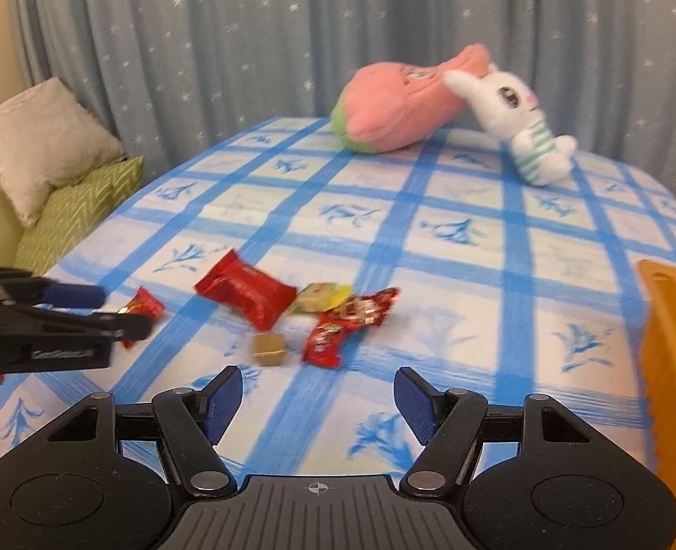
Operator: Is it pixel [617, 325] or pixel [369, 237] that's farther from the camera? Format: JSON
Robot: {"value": "pixel [369, 237]"}
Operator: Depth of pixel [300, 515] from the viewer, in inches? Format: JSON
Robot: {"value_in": 2}
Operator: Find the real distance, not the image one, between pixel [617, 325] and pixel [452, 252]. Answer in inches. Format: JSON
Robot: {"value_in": 6}
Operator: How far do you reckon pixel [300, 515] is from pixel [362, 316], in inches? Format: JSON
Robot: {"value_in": 7}
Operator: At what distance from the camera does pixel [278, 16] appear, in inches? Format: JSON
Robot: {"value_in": 24}
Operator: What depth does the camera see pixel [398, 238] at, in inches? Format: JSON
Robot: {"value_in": 13}
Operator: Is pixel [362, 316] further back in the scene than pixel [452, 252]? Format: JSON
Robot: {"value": false}
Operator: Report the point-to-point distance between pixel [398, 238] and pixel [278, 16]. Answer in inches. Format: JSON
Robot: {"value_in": 23}
